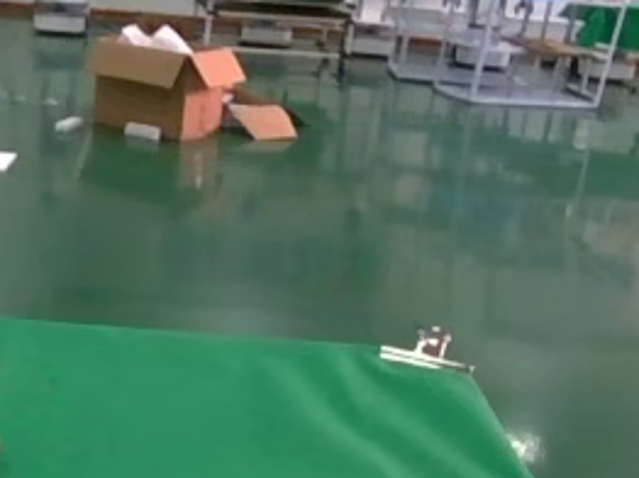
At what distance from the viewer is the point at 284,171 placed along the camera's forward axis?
4309 millimetres

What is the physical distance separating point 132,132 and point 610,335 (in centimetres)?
231.6

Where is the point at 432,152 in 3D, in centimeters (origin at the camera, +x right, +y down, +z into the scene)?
(54.0, -43.0, 492.0)

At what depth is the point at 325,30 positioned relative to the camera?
6766mm

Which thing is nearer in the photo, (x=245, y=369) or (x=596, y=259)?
(x=245, y=369)

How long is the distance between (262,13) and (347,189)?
272.4 centimetres

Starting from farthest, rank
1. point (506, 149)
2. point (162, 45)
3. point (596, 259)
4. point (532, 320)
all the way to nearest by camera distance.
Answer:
point (506, 149) > point (162, 45) > point (596, 259) > point (532, 320)

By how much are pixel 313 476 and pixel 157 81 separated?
385.9 cm

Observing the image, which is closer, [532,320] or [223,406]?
[223,406]

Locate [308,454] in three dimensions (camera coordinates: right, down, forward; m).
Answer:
(-0.009, 0.145, 0.648)

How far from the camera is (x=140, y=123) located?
4.40 meters

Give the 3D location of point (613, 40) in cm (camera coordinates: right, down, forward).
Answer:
(161.6, -111.7, 572.9)

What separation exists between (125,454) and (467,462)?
23.2cm

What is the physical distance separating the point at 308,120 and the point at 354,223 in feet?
5.02

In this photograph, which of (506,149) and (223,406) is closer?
(223,406)

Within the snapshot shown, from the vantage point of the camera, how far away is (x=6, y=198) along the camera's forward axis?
3.48m

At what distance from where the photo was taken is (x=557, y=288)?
3.42 meters

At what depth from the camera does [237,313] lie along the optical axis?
2.89 meters

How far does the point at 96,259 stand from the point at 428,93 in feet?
11.70

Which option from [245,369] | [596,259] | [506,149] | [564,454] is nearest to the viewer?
[245,369]

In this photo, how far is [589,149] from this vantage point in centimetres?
508.2

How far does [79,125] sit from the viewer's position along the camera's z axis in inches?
181.98

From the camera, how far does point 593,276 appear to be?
11.699 ft
